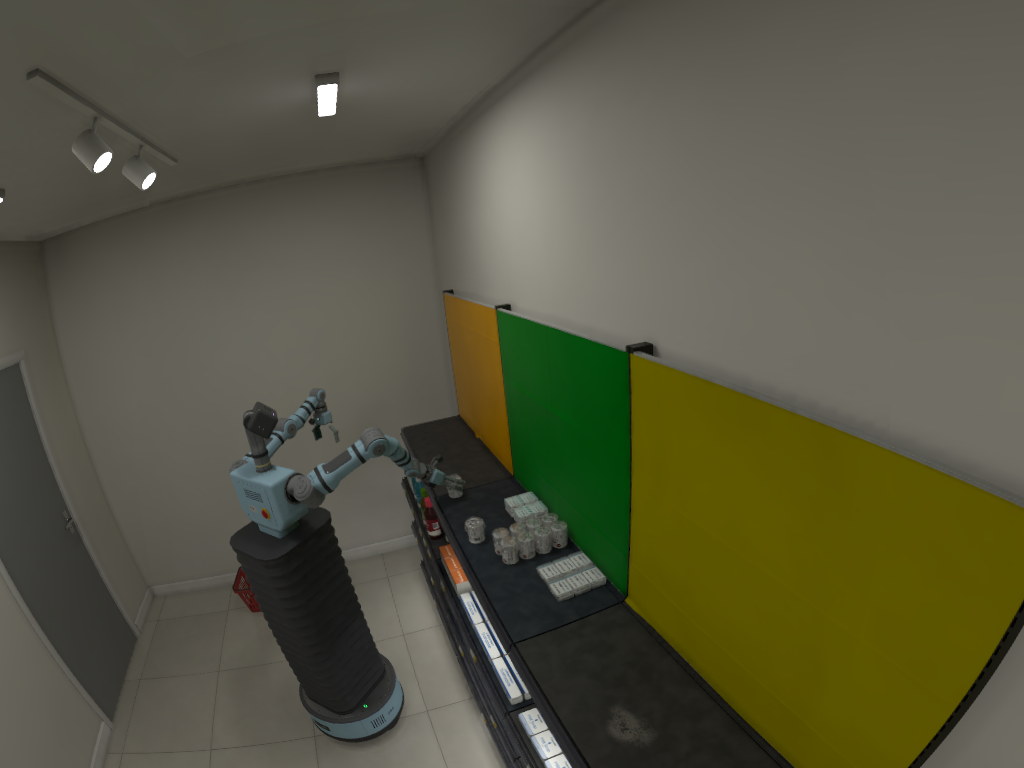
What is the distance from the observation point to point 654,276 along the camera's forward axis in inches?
39.86

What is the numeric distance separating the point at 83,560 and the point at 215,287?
1938 millimetres

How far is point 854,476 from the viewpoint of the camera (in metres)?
0.553

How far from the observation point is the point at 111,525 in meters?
2.461

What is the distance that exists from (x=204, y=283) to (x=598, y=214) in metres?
2.495

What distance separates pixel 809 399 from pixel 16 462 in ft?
10.660

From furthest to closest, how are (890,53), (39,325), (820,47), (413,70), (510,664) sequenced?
(39,325), (510,664), (413,70), (820,47), (890,53)

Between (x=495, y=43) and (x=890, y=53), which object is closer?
(x=890, y=53)

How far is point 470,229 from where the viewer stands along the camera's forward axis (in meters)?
2.183

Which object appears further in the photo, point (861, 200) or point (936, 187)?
point (861, 200)

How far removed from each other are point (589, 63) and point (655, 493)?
1.065m

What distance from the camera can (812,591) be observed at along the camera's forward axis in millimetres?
639

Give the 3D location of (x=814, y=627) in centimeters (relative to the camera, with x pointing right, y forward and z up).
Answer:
(51.3, 63.4, -41.3)

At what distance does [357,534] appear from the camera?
10.729 ft

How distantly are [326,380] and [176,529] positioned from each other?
5.270 feet

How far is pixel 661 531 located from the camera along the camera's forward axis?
1.062 metres

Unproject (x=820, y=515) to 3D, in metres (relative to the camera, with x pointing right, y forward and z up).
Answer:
(0.475, 0.619, -0.202)

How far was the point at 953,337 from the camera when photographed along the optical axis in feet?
1.393

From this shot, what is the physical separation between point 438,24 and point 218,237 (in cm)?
218.3

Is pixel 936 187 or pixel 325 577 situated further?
pixel 325 577

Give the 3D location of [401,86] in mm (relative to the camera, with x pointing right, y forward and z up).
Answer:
(-381, 1416, 1026)

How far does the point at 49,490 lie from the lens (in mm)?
1823

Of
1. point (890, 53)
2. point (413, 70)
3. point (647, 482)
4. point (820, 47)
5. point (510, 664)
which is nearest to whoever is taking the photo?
point (890, 53)
